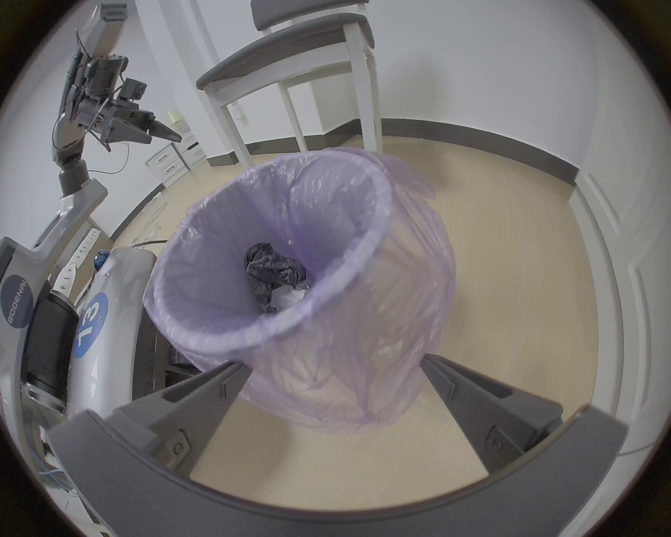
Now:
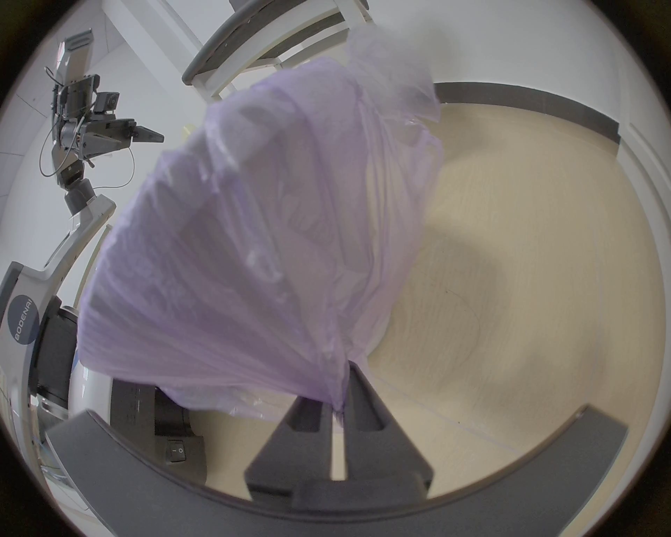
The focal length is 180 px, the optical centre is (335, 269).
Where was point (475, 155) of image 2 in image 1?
[435, 195]
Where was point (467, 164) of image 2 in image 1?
[426, 202]
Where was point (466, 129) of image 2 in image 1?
[432, 169]
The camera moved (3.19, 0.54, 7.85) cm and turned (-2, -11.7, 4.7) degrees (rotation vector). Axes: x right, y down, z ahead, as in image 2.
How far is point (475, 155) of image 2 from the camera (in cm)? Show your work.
Match in image 1: (435, 195)
Lens distortion: too large to triangulate
Depth: about 30.0 cm
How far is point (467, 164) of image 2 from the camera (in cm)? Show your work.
Match in image 1: (426, 202)
Lens distortion: too large to triangulate
Depth: about 29.7 cm
